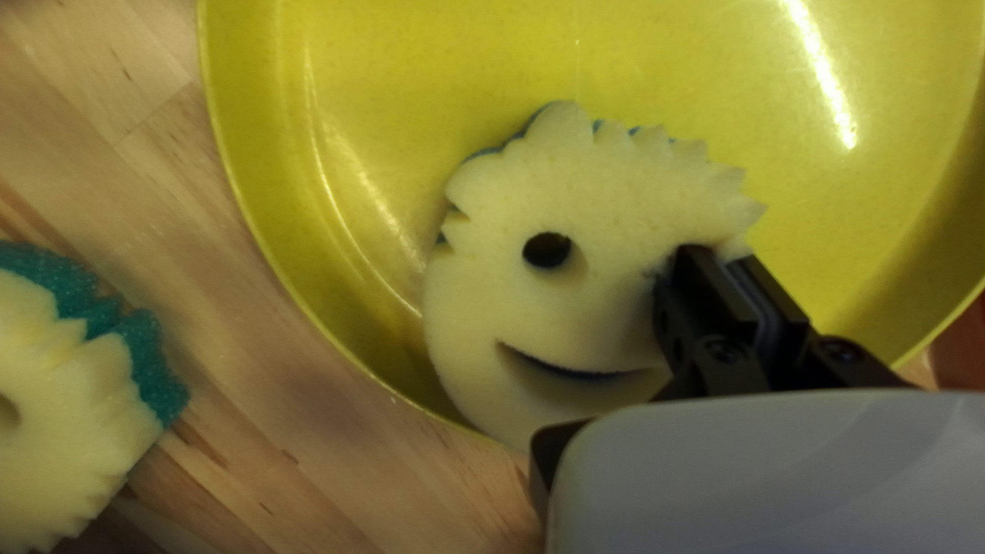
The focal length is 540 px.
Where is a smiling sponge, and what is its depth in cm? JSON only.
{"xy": [579, 202], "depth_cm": 14.3}
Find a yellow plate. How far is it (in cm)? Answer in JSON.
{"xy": [364, 89], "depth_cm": 16.8}
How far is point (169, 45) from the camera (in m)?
0.165
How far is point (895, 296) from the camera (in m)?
0.185
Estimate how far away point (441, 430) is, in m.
0.213
